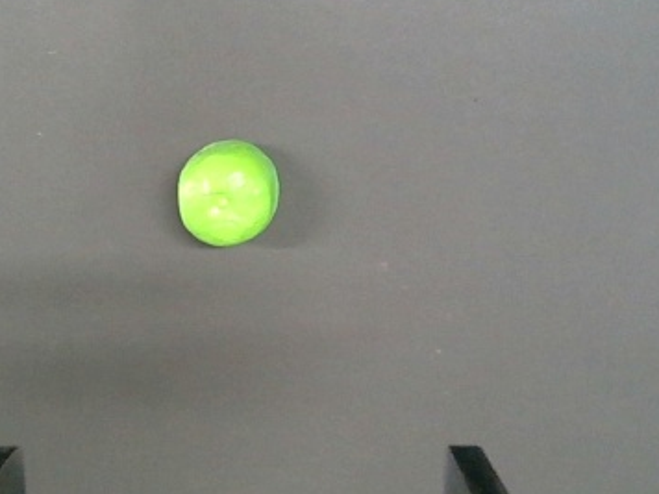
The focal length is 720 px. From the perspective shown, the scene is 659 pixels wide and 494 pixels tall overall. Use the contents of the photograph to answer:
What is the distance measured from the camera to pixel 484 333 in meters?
0.602

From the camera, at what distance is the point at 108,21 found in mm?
525

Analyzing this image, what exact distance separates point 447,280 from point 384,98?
0.507ft

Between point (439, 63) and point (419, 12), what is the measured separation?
4.2 cm

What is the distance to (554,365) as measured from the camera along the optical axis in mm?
612

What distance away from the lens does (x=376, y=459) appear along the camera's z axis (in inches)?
24.66

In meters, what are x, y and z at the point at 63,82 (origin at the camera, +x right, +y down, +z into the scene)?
(-0.206, -0.128, 0.535)

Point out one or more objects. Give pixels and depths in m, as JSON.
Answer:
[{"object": "apple", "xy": [230, 193], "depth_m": 0.493}]

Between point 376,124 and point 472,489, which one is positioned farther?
point 376,124

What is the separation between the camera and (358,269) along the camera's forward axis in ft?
1.914

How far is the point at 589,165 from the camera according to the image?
1.874 feet

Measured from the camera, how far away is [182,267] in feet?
1.889

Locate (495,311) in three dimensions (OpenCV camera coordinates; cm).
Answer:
(13.3, 5.2, 59.8)

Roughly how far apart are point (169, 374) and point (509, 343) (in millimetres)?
283

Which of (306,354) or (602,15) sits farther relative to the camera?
(306,354)

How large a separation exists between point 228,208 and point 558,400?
0.327 m

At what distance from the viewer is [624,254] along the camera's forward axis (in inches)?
23.26

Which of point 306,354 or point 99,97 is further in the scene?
point 306,354
